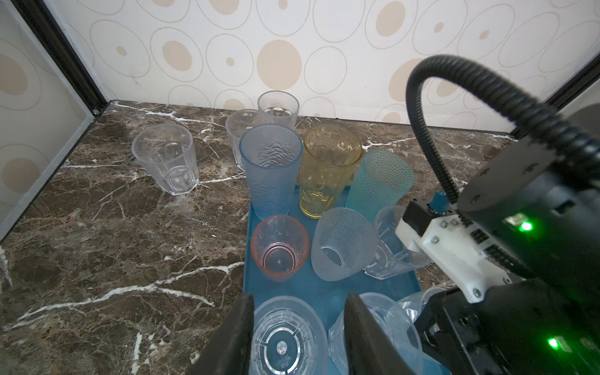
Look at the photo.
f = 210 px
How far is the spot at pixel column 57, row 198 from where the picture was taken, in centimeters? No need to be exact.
That's 35 cm.
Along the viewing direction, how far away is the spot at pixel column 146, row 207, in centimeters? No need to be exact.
It's 36 cm away.
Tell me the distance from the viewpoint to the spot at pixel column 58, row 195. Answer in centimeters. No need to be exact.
The depth is 35 cm.
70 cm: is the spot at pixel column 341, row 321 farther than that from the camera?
No.
